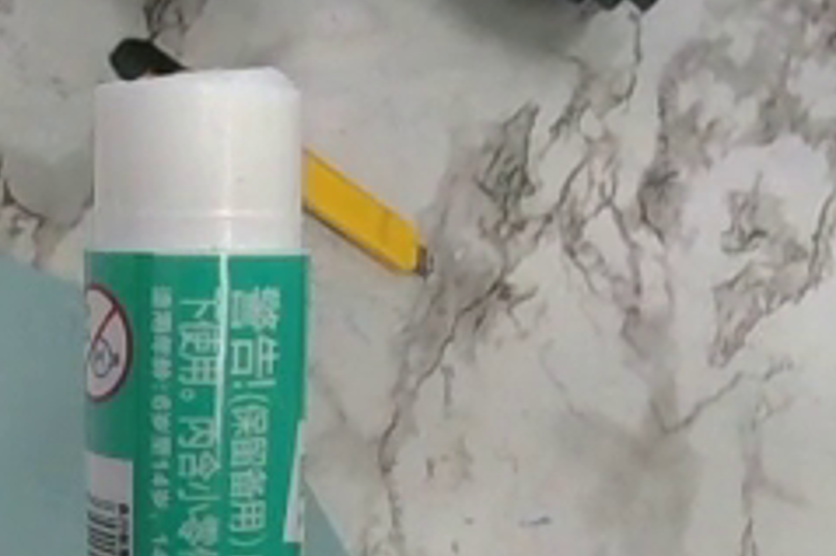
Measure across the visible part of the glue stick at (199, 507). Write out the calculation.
Real size ≈ 1.8 cm
Edge pixels: (89, 507), (299, 507)
Size in pixels = 299 − 89 = 210 px
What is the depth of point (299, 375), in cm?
11.5
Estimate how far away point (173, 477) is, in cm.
11.1
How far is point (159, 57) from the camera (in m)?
0.382
